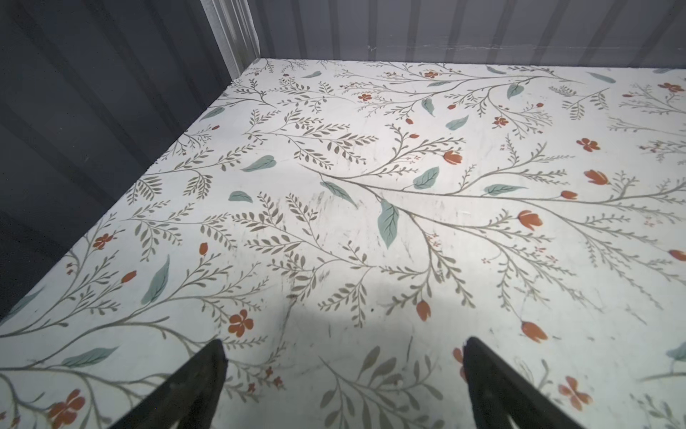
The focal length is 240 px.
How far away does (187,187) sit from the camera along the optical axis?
21.5 centimetres

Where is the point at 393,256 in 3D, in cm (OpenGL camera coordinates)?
(3.3, -2.6, -16.1)

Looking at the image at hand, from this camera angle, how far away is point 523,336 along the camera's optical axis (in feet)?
0.419

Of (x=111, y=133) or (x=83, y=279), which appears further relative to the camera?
(x=111, y=133)

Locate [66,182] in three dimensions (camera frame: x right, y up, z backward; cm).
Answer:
(-24.6, 2.7, -21.3)

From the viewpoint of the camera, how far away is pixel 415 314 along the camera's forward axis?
0.139 m

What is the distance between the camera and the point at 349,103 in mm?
277

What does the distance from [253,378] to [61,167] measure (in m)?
0.246

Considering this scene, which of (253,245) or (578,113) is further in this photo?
(578,113)

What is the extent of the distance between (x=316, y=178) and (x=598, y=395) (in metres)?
0.203

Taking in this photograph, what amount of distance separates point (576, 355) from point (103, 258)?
0.302 metres

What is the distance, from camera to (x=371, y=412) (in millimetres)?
115

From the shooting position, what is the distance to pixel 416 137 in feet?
0.764

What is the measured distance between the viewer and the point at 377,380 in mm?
122

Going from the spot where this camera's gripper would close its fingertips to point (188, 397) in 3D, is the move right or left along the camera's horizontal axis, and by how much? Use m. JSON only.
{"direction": "left", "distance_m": 0.046}

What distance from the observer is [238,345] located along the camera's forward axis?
0.447 ft

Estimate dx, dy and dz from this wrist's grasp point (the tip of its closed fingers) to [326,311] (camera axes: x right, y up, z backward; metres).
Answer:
(-0.009, -0.003, -0.050)

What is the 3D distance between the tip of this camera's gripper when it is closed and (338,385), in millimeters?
41

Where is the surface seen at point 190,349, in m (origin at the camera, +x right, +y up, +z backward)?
(-0.087, -0.072, -0.137)

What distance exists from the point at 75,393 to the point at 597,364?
10.58 inches

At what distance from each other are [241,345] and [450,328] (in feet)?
0.385

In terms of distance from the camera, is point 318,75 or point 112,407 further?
point 318,75

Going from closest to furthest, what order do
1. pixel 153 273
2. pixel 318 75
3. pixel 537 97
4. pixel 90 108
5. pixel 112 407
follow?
pixel 112 407 → pixel 153 273 → pixel 90 108 → pixel 537 97 → pixel 318 75

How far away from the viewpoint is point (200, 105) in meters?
0.346

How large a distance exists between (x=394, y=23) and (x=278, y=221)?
1.061 feet

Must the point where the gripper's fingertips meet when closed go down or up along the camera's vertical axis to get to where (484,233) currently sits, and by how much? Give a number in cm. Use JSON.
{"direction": "up", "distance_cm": 3.9}

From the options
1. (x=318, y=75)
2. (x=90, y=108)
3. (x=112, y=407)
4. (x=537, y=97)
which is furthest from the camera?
(x=318, y=75)
